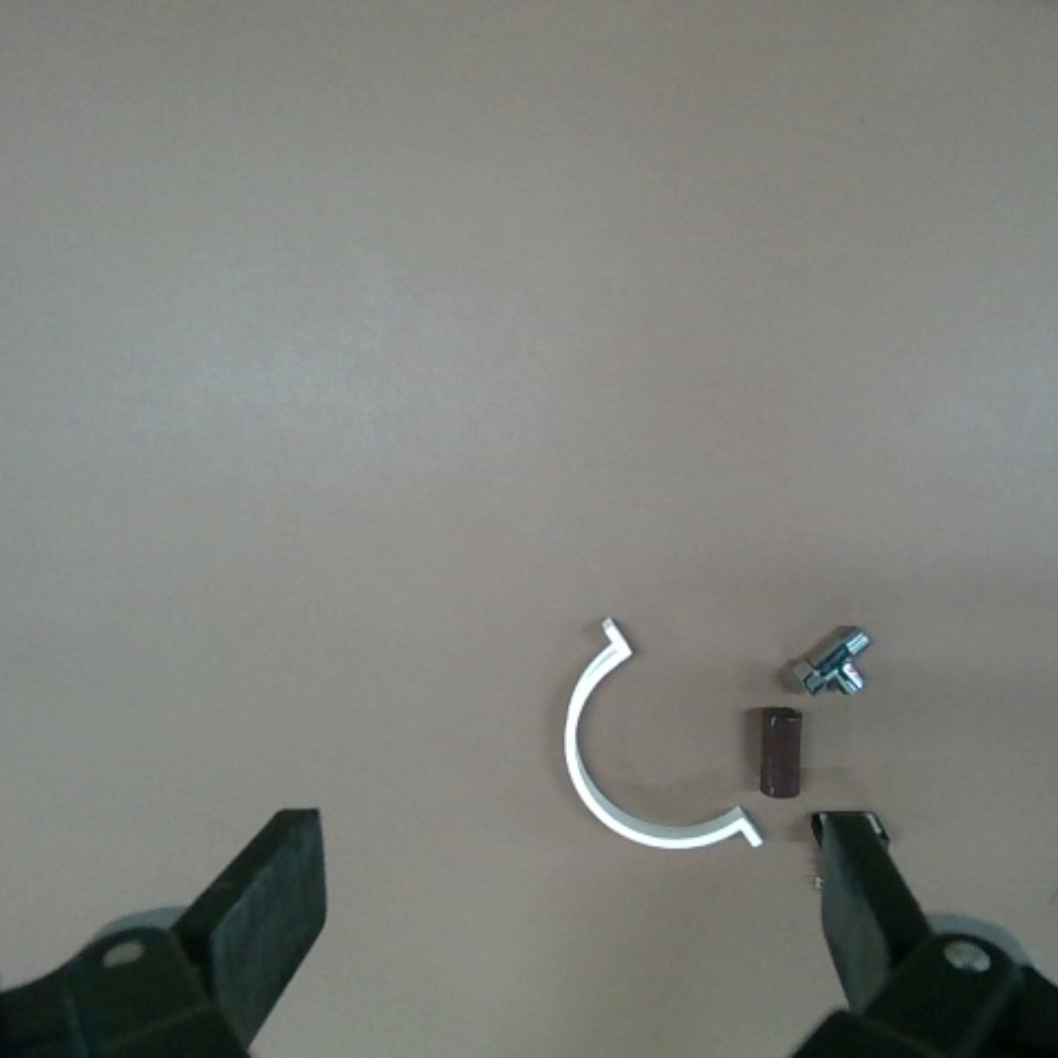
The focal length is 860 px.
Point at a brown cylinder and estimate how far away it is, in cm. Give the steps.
Pixel: (779, 721)
Opposite edges: (781, 708), (781, 796)
Span in the image = 796 - 708 = 88 px
True span ~ 6.5 cm
Distance from the camera = focal length * true span / span in the image = 860 * 6.5 / 88 = 63.5 cm
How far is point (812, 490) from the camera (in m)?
0.626
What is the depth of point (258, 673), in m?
0.627
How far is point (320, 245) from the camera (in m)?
0.600
